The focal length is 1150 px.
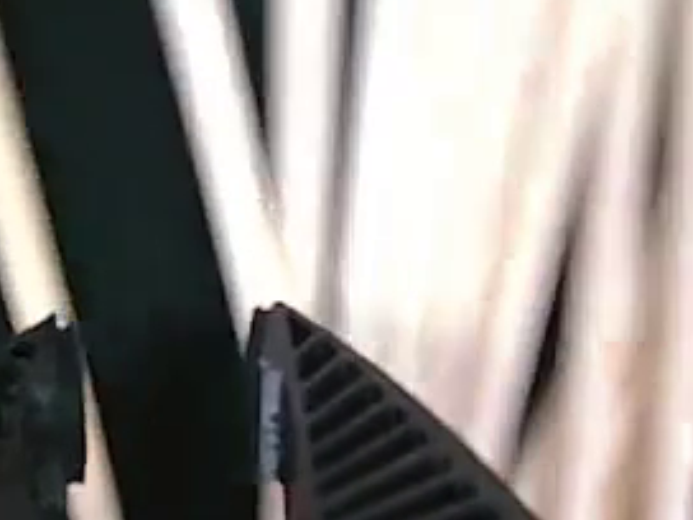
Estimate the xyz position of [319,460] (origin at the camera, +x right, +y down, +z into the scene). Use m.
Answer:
(-0.003, 0.019, 0.110)

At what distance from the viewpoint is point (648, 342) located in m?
0.15

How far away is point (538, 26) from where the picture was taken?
5.34 inches

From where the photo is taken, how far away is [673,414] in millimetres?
159

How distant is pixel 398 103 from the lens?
0.14 m

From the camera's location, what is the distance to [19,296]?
5.45 inches

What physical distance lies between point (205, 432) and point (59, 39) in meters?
0.06

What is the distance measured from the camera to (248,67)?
13.2cm

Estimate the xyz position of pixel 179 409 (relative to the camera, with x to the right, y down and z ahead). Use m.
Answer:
(-0.021, 0.019, 0.149)

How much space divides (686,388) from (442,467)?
59mm

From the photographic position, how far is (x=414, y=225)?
5.64 inches

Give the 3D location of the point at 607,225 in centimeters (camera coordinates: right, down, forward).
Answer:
(3.1, -0.4, 14.7)

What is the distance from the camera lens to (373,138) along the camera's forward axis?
0.14 meters

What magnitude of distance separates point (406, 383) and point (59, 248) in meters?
0.05

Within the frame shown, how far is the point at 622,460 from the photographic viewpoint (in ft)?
0.53
